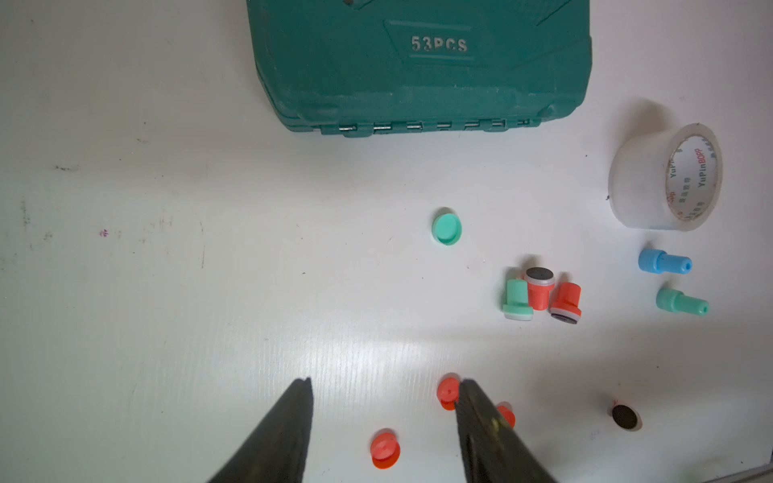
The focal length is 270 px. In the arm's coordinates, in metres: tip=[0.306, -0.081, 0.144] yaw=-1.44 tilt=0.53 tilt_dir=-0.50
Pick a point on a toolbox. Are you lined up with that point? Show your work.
Toolbox: at (418, 62)
Where the gripper would land: (333, 299)
Gap right in the picture ≈ 0.047 m
Gap up in the picture ≈ 0.152 m
Picture right, in the arm's axes = (cos(yaw), sin(yaw)) = (cos(-1.44), sin(-1.44)) = (0.130, -0.991)
Picture up, in the arm's axes = (-sin(yaw), cos(yaw)) = (0.991, 0.130)
Move = gap right × picture right + gap up × picture up = 0.047 × (0.130, -0.991) + 0.152 × (0.991, 0.130) = (0.157, -0.027) m
Goal = tip + move = (0.306, -0.081) + (0.157, -0.027) = (0.463, -0.108) m
Length of the move = √(0.157² + (-0.027)²) = 0.159 m
Lined up (within 0.02 m)? 0.159 ≥ 0.02, so no
